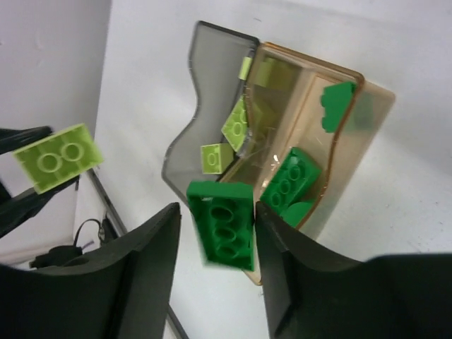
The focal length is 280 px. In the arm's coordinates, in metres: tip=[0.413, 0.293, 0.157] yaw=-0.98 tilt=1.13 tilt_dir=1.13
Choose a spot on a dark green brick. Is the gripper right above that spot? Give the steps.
Dark green brick: pixel (222, 224)
Where the gripper would land: (305, 197)
Error right in the image: about 0.009 m, ignoring height (the point only appears left of the landing spot because of the viewpoint)
Error up in the image: about -0.008 m
Image right, in the arm's axes = (cos(yaw), sin(yaw)) = (cos(-0.98), sin(-0.98)) = (0.557, -0.830)
Image up, in the arm's axes = (-sin(yaw), cos(yaw)) = (0.830, 0.557)
Move = error right * image right + error up * image up = 0.009 * (0.557, -0.830) + (-0.008) * (0.830, 0.557) = (-0.002, -0.012) m
Target = tip + move = (0.413, 0.293) + (-0.002, -0.012) = (0.411, 0.281) m
Length of the move = sqrt((-0.002)^2 + (-0.012)^2) = 0.012 m
Lined up (within 0.02 m)? 0.012 < 0.02, so yes
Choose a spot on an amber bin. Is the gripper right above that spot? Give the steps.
Amber bin: pixel (341, 167)
Where the gripper would land: (305, 197)
Error right in the image: about 0.013 m
Error up in the image: about 0.023 m
Image right, in the arm's axes = (cos(yaw), sin(yaw)) = (cos(-0.98), sin(-0.98)) = (0.557, -0.830)
Image up, in the arm's axes = (-sin(yaw), cos(yaw)) = (0.830, 0.557)
Move = error right * image right + error up * image up = 0.013 * (0.557, -0.830) + 0.023 * (0.830, 0.557) = (0.026, 0.002) m
Target = tip + move = (0.413, 0.293) + (0.026, 0.002) = (0.439, 0.295) m
Length of the move = sqrt(0.026^2 + 0.002^2) = 0.026 m
Lined up (within 0.02 m)? 0.026 >= 0.02, so no
